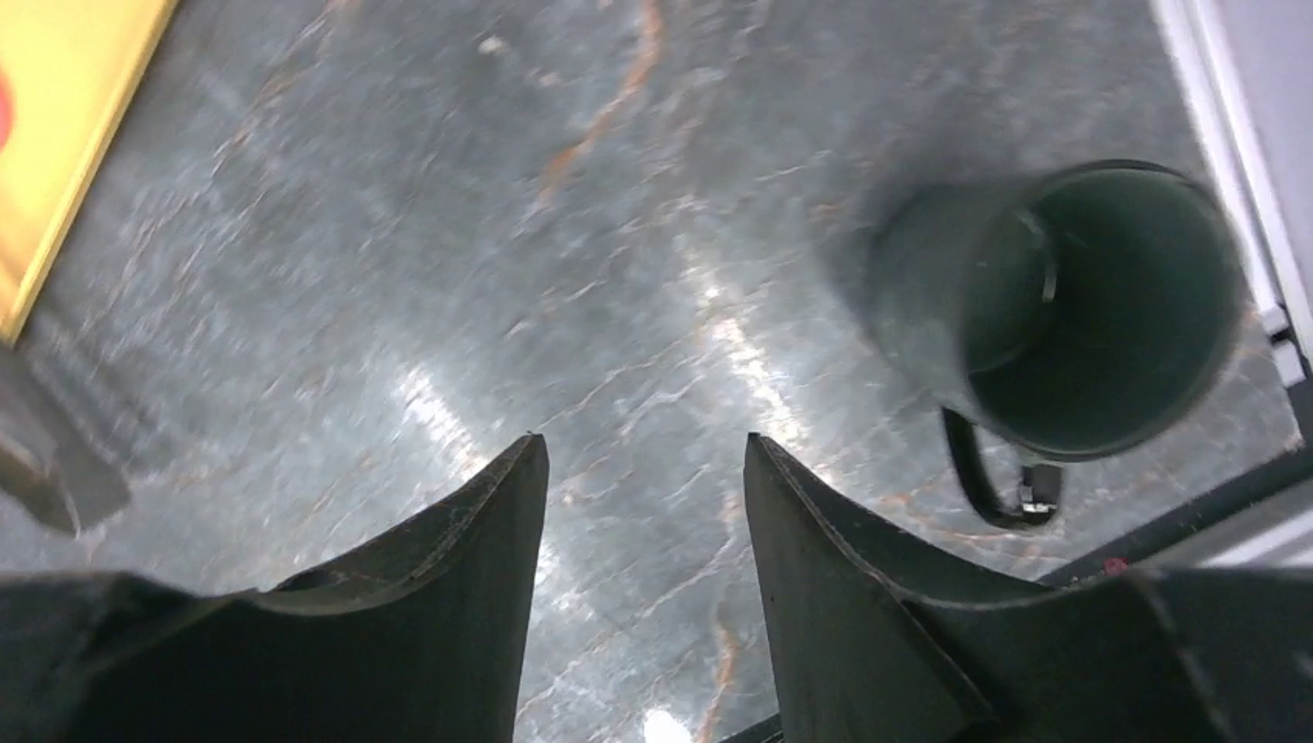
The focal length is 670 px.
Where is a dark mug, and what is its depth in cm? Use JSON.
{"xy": [1055, 293], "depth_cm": 27.1}
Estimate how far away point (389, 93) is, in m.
0.253
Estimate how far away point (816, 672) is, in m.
0.089
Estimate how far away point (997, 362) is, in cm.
27.8
